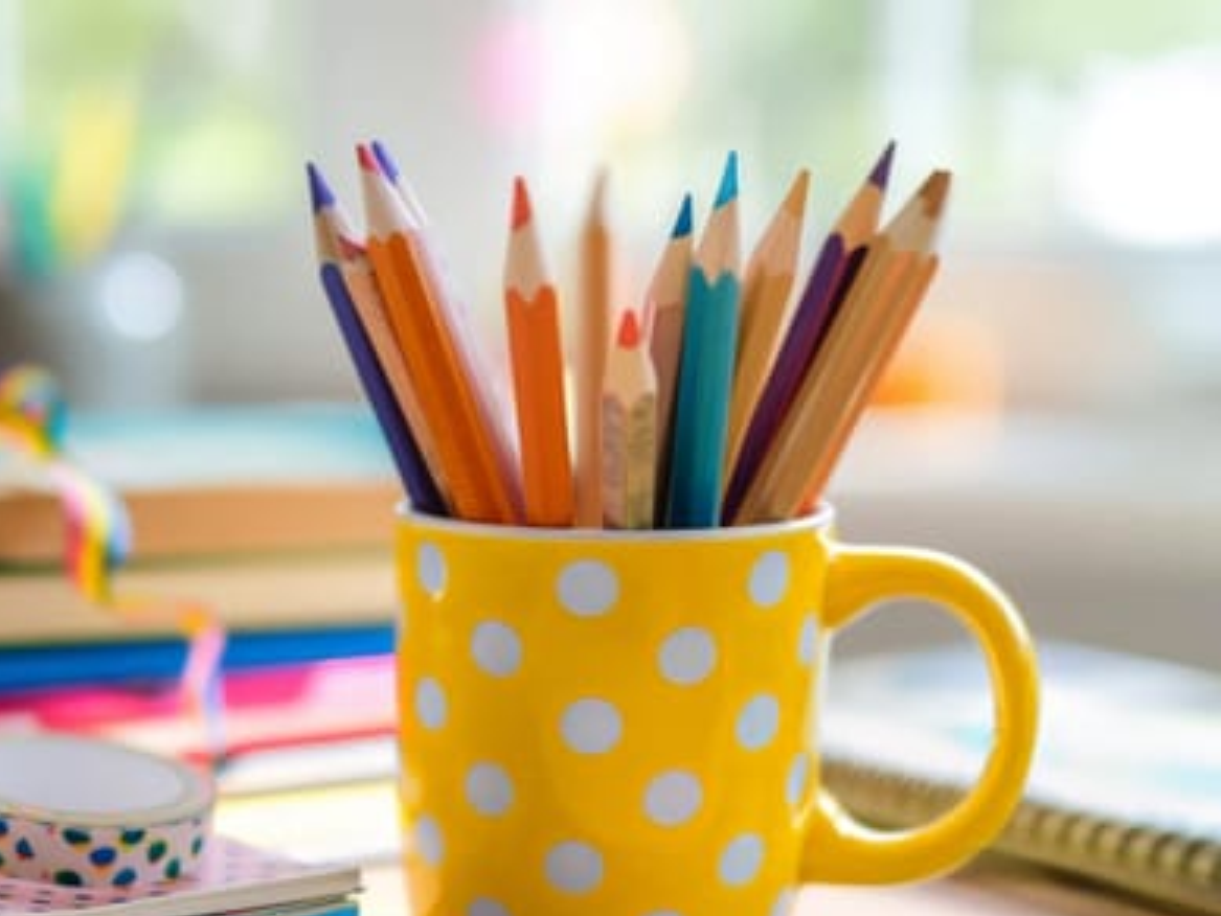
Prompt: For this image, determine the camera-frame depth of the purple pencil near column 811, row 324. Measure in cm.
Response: 64.9 centimetres.

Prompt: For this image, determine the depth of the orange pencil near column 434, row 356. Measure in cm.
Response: 64.8 centimetres.

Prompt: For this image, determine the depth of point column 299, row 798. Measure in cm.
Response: 82.3 centimetres.

